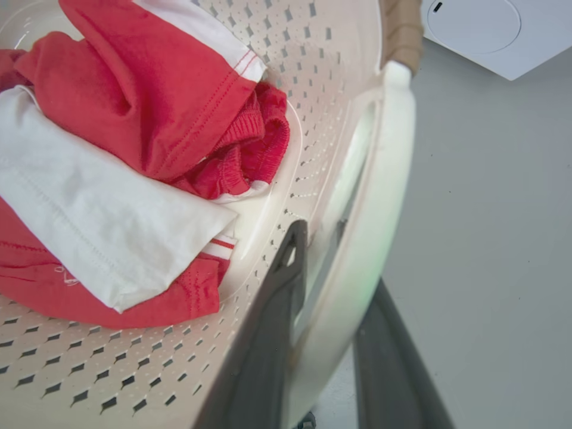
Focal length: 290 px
estimated depth of the surface at (168, 109) (cm): 18.3
far object the surface at (77, 164) vs the surface at (213, 174): surface at (213, 174)
range the surface at (90, 180) to the surface at (98, 193) (cm): 0.9
3D distance between the surface at (106, 219) and the surface at (213, 174) (cm): 7.3
depth reading for the surface at (90, 180) (cm): 17.7
the surface at (168, 109)–the surface at (156, 160) distance (cm): 3.2
